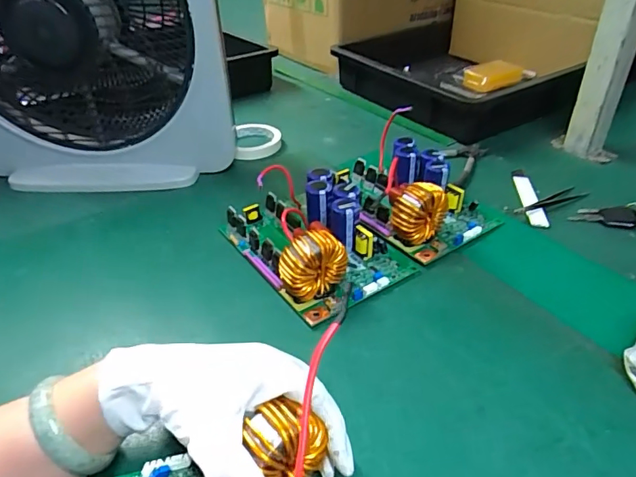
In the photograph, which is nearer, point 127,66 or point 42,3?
point 42,3

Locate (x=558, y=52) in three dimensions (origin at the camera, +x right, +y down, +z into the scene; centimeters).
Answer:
(47.4, -36.7, 95.0)

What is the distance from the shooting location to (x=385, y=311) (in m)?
0.468

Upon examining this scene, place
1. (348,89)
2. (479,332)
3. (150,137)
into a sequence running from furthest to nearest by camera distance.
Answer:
(348,89)
(150,137)
(479,332)

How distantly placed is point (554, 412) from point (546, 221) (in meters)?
0.274

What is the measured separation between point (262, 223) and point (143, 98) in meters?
0.239

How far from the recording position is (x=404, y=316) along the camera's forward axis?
0.459 meters

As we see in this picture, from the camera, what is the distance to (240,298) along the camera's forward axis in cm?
48.8

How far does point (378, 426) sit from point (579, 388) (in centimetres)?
16.7

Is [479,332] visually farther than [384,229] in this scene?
No

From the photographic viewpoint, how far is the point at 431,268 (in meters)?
0.513

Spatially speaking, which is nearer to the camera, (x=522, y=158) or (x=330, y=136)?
(x=522, y=158)

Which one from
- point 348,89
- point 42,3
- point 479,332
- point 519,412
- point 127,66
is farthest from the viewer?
point 348,89

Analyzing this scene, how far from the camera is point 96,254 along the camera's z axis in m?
0.552

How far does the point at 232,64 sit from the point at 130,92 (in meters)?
0.317

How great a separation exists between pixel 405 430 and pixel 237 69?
755 mm

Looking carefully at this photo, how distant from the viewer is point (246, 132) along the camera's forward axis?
2.576 feet

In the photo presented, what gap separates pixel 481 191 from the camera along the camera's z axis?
0.671 metres

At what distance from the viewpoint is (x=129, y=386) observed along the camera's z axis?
30.0cm

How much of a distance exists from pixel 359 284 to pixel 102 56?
0.403 m

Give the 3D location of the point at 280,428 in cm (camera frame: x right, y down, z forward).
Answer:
(-2.2, 11.3, 28.7)

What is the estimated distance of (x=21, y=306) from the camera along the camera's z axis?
19.31 inches

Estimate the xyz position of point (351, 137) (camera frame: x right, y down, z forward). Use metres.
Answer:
(0.053, -0.162, 0.777)
